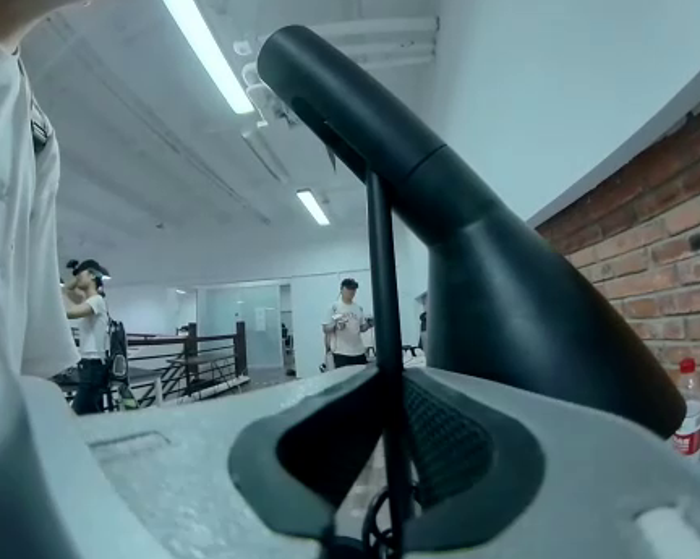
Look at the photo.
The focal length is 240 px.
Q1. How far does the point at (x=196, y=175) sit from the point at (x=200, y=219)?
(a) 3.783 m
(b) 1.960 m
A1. b

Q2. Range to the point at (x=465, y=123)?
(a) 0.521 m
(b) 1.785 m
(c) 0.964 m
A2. c

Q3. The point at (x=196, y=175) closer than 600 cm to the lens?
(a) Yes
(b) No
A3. a

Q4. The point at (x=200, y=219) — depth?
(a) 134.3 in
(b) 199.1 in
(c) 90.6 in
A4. b

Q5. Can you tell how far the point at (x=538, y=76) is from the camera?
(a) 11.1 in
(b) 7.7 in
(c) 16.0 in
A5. c

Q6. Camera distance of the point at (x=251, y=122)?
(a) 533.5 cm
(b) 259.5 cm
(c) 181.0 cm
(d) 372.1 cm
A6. c

